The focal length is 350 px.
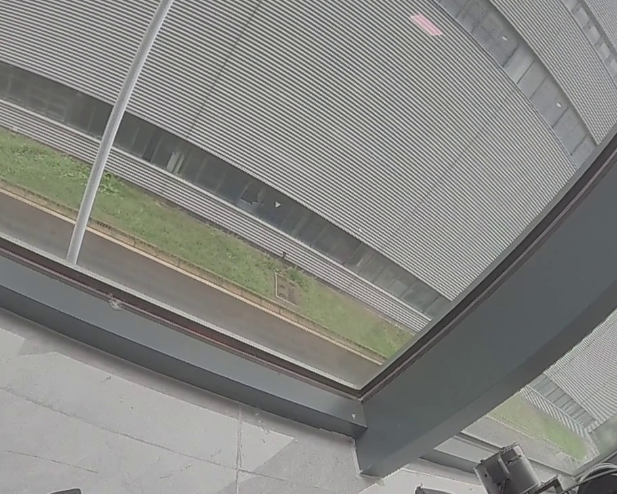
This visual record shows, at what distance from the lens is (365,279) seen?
57.0 cm

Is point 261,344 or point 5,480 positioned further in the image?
point 261,344

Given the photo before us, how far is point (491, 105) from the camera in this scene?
0.458 m

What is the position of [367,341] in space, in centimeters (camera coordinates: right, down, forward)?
(11.2, 17.1, 63.6)

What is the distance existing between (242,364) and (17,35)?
576 mm

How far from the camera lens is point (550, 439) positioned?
1032mm

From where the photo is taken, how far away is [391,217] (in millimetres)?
523

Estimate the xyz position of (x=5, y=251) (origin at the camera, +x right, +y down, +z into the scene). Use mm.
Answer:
(-451, -15, 414)

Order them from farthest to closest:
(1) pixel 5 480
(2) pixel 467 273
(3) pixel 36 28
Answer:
(2) pixel 467 273 → (3) pixel 36 28 → (1) pixel 5 480

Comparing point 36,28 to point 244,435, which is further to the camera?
point 244,435

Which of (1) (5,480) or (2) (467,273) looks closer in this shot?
(1) (5,480)

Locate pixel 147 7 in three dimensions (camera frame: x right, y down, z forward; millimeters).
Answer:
(-166, -282, 343)

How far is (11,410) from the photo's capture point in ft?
0.958

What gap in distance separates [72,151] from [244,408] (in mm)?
472

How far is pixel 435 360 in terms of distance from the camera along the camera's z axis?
592 mm

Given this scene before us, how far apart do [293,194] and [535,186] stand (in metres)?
0.379

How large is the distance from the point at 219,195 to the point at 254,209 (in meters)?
0.053

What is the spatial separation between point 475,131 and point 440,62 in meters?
0.106

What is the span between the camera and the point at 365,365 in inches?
26.14

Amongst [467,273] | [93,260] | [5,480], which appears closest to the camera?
[5,480]

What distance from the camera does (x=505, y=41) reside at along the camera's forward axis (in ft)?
1.370

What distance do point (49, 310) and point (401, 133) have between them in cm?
53.7

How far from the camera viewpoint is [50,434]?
305 mm
